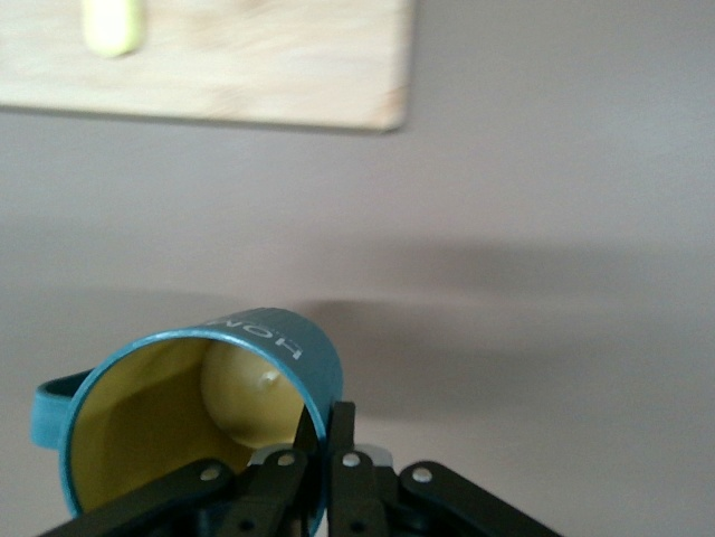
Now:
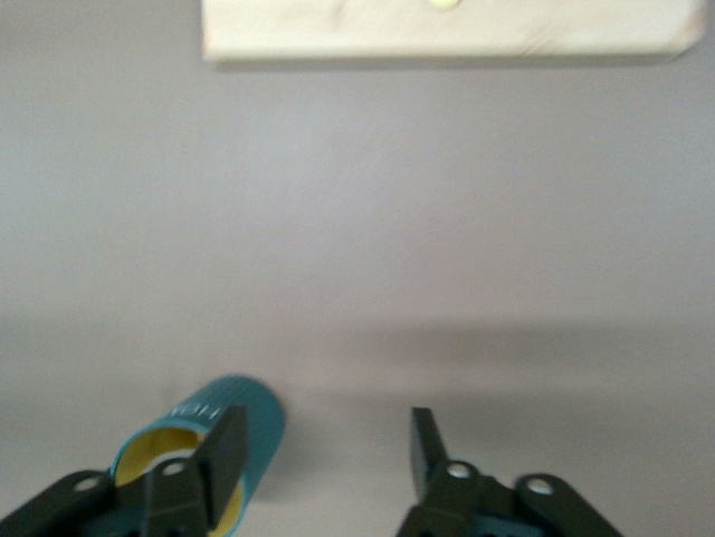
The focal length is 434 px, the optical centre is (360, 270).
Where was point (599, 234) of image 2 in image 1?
hidden
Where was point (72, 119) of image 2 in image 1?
out of view
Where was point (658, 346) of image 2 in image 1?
[360, 437]
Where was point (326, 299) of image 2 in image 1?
[21, 373]
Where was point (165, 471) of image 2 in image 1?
on the gripper
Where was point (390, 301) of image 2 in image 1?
hidden
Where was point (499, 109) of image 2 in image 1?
[191, 180]
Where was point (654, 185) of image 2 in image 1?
[357, 275]
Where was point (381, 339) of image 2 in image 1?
hidden
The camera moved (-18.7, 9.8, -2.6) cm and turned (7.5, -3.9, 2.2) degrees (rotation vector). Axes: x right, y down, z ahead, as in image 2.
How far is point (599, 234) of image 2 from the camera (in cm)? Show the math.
Match in image 1: hidden, so can't triangulate
Depth by eye ≈ 30.4 cm
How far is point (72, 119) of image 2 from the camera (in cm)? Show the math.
Match in image 1: out of view, so can't triangulate
Depth by eye ≈ 33.9 cm
